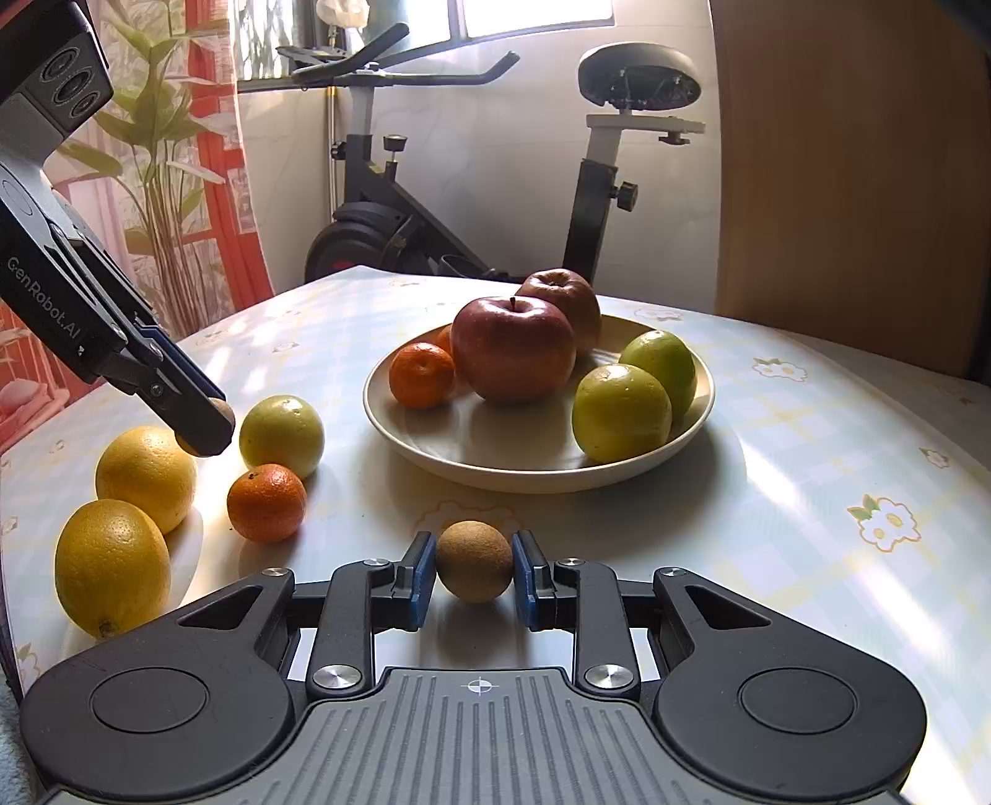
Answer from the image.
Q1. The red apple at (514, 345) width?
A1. about 0.064m

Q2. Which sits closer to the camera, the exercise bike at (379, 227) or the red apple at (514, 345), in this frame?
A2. the red apple

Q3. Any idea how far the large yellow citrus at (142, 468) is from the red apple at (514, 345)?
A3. about 0.193m

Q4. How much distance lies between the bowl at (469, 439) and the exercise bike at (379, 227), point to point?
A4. about 0.901m

